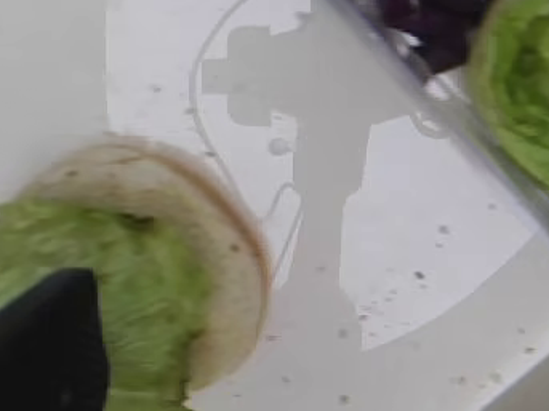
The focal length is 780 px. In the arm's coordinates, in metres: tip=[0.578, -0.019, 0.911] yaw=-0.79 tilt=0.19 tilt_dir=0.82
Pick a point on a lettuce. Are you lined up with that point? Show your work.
Lettuce: at (154, 283)
Where the gripper would land: (362, 140)
Gap right in the picture ≈ -0.060 m
Gap up in the picture ≈ -0.036 m
Picture right, in the arm's axes = (cos(yaw), sin(yaw)) = (cos(-0.79), sin(-0.79)) = (0.704, -0.710)
Picture up, in the arm's axes = (-sin(yaw), cos(yaw)) = (0.710, 0.704)
Move = gap right × picture right + gap up × picture up = -0.060 × (0.704, -0.710) + (-0.036) × (0.710, 0.704) = (-0.068, 0.017) m
Target = tip + move = (0.578, -0.019) + (-0.068, 0.017) = (0.510, -0.002) m
Length of the move = √((-0.068)² + 0.017²) = 0.070 m
Lined up (within 0.02 m)? 0.070 ≥ 0.02, so no
